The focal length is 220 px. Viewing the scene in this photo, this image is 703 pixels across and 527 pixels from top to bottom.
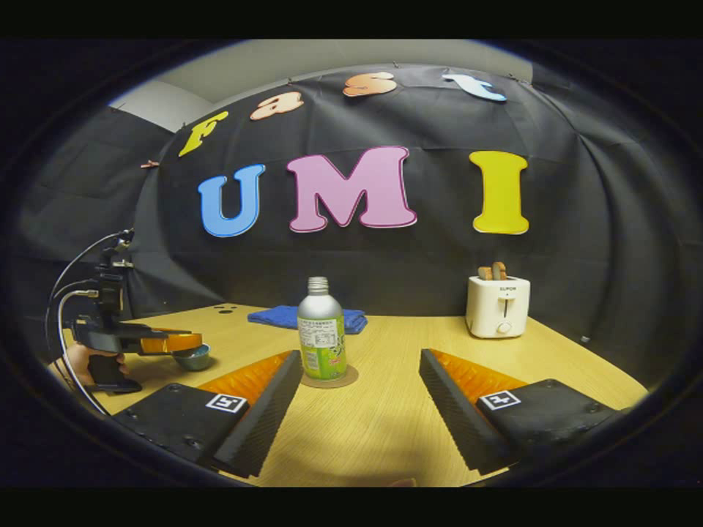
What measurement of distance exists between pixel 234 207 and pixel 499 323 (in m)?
0.900

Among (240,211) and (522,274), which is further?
(240,211)

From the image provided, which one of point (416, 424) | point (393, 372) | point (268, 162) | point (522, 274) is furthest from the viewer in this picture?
point (268, 162)

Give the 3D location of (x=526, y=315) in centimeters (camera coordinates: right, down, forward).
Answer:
(39.1, 12.2, 35.9)

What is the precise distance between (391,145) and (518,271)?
554 millimetres

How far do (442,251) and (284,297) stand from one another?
52.7cm

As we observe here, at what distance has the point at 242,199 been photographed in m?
0.685

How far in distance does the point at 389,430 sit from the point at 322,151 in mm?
750

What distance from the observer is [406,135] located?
527 mm

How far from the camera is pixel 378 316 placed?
64.4cm

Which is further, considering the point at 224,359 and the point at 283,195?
the point at 283,195

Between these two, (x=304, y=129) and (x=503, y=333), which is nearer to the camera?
(x=503, y=333)

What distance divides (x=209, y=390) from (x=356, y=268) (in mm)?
578

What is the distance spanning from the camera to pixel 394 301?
63.4cm

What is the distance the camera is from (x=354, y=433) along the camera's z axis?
0.528 feet

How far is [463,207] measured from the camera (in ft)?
1.725

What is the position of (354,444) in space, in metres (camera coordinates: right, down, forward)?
(0.001, 0.199, 0.141)

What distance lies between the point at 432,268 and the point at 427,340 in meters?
0.238

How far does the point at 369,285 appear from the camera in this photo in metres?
0.641

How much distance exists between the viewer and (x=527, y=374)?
0.686 feet

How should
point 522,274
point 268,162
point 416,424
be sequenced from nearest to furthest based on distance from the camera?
point 416,424, point 522,274, point 268,162

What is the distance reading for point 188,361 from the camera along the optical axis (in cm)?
24.1

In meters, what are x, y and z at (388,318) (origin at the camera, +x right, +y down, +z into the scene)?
(0.107, 0.179, 0.624)
